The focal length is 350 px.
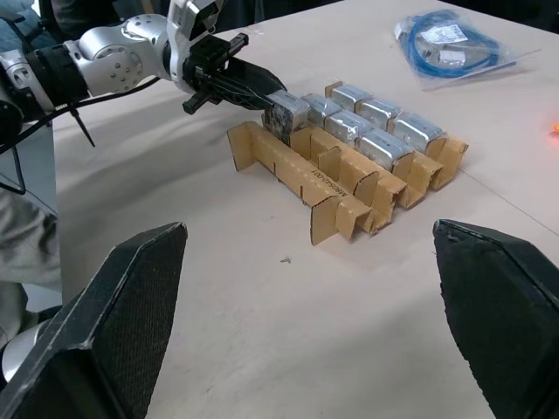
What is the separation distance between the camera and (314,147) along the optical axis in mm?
350

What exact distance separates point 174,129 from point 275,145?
0.557 feet

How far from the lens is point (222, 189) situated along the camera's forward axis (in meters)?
0.362

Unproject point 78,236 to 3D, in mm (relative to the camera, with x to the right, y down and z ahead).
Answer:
(-193, 27, 335)

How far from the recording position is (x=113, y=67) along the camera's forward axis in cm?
35.9

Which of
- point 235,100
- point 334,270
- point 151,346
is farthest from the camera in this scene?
point 235,100

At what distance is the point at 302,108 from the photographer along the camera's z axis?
1.087 ft

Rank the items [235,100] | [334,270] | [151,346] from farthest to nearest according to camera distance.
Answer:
[235,100], [334,270], [151,346]

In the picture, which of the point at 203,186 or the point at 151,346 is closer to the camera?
the point at 151,346

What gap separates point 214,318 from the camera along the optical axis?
263mm

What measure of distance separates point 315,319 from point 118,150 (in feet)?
1.069

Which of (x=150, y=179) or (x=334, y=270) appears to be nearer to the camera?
(x=334, y=270)

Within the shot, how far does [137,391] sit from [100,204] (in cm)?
33.9

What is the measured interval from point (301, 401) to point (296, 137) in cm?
23.3

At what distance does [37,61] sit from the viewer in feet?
1.098

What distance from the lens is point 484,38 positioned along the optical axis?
48.5 cm

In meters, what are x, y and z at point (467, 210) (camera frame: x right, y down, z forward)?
(0.172, 0.002, 0.305)

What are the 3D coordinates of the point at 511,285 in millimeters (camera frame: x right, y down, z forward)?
(46, 15, 66)

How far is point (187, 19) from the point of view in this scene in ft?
1.034

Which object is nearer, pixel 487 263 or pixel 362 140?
pixel 487 263

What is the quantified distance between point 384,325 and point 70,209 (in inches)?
12.98

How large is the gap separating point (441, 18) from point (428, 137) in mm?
329

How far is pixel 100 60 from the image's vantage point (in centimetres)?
35.0
